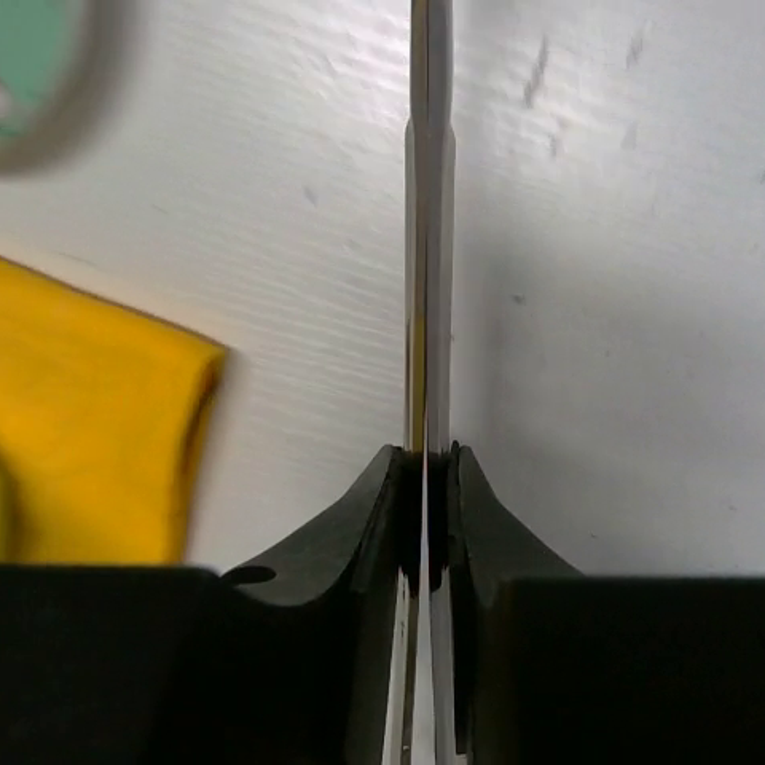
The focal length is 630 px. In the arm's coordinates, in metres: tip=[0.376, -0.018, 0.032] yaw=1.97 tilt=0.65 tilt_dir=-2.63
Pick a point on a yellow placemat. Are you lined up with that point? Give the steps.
Yellow placemat: pixel (83, 391)
Where the gripper would land if it went straight down: (439, 430)
Offset right in the image ≈ -0.097 m
Offset up in the image ≈ 0.011 m
Image right, in the arm's axes = (cos(yaw), sin(yaw)) = (cos(1.97), sin(1.97)) = (-0.389, 0.921)
Image up, in the arm's axes = (-sin(yaw), cos(yaw)) = (-0.921, -0.389)
Move = offset right * image right + offset up * image up = -0.097 * (-0.389, 0.921) + 0.011 * (-0.921, -0.389) = (0.028, -0.094) m
Goal = tip + move = (0.376, -0.018) + (0.028, -0.094) = (0.404, -0.112) m
Length of the move = sqrt(0.028^2 + (-0.094)^2) = 0.098 m
Lined up (within 0.02 m)? 0.098 >= 0.02, so no
